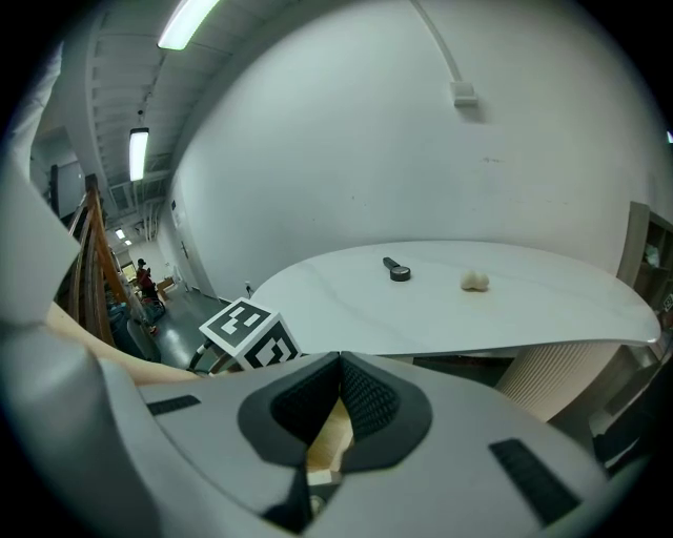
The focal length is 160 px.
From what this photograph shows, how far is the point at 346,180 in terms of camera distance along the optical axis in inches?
26.62

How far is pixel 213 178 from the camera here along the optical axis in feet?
3.731

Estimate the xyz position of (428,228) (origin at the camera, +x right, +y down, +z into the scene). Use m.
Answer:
(0.374, -0.180, 0.603)

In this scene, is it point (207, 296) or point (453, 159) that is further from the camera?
point (207, 296)

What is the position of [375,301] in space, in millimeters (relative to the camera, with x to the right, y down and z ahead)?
(72, 58, 304)

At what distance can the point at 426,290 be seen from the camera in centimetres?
30.1

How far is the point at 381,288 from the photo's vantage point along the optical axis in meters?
0.346

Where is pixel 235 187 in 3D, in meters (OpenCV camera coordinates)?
(-0.826, -0.666, 1.042)

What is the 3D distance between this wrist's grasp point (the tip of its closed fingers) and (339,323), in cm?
16.4

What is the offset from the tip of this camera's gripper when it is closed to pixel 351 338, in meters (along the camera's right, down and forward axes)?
(0.026, 0.048, 0.120)

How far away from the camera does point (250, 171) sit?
908mm

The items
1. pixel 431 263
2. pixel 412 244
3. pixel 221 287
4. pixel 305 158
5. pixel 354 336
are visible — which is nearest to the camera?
pixel 354 336

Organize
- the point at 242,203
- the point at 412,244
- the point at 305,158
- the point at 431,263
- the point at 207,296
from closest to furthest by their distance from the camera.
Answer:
the point at 431,263
the point at 412,244
the point at 305,158
the point at 242,203
the point at 207,296

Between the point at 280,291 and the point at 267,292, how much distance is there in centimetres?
4.3

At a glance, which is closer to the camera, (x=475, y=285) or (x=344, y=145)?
(x=475, y=285)

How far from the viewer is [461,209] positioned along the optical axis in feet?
1.683

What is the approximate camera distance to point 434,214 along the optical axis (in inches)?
22.45

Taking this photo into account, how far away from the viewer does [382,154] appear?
0.565 meters

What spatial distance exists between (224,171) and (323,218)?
1.066 m

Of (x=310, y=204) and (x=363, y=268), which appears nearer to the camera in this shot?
(x=363, y=268)

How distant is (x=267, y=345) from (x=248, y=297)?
174.4 cm

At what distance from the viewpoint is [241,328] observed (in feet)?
0.467

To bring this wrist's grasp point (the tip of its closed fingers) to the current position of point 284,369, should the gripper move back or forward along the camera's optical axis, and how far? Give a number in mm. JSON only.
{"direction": "back", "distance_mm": 26}

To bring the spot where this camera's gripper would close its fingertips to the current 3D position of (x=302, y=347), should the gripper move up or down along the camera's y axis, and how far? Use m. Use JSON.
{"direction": "down", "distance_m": 0.063}

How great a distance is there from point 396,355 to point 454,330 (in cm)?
9.6

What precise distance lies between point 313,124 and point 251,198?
66.0 cm

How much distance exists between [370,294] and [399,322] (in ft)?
0.328
